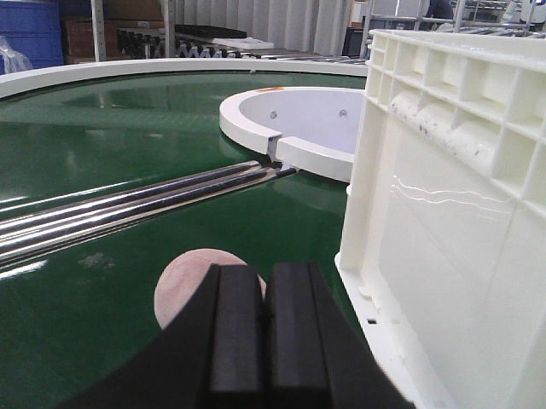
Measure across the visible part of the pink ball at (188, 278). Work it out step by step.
Actual span ≈ 6.6 cm
Endpoints: (154, 305), (224, 251)
Span in pixels = sqrt((224 - 154)^2 + (305 - 251)^2) = 88 px
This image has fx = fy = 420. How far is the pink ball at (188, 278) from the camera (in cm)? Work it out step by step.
Depth = focal length * actual span / span in pixels = 420 * 6.6 / 88 = 31.5 cm
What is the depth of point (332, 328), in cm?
8.6
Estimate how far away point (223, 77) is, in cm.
141.1
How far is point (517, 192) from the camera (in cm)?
18.3
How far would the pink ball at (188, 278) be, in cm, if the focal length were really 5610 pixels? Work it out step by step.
Depth = focal length * actual span / span in pixels = 5610 * 6.6 / 88 = 420.8 cm
